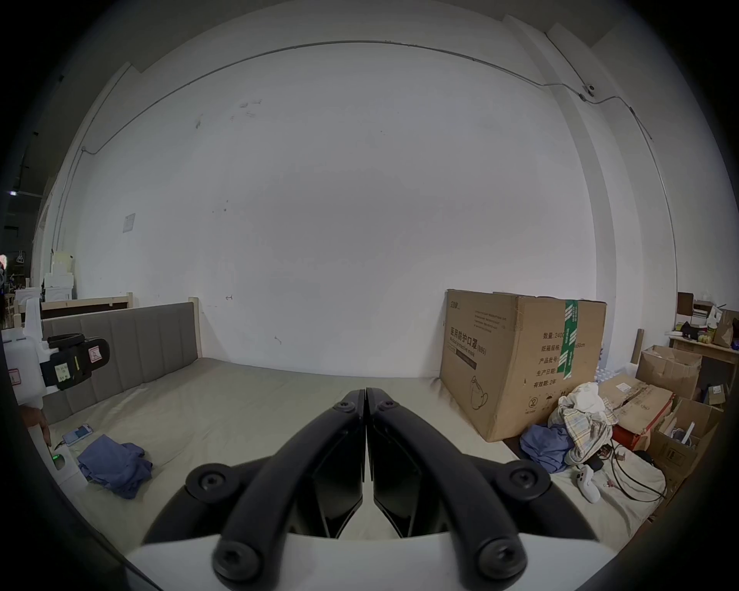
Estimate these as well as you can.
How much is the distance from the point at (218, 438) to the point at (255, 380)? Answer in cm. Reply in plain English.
Roughly 48.0 cm in a straight line.
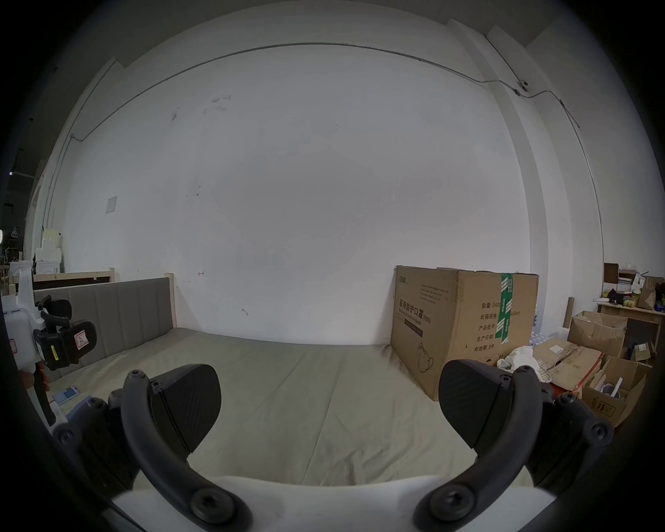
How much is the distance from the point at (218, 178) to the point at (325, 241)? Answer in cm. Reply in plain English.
Roughly 87.2 cm in a straight line.
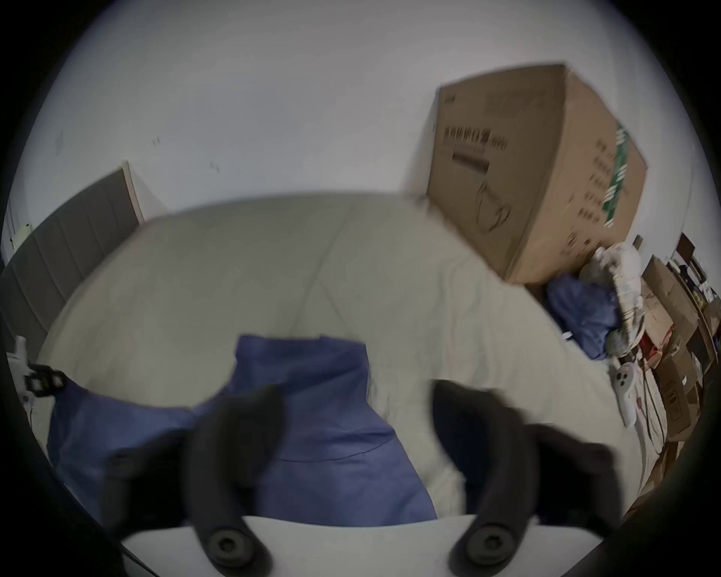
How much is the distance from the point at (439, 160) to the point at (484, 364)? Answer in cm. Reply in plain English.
Roughly 74.0 cm in a straight line.
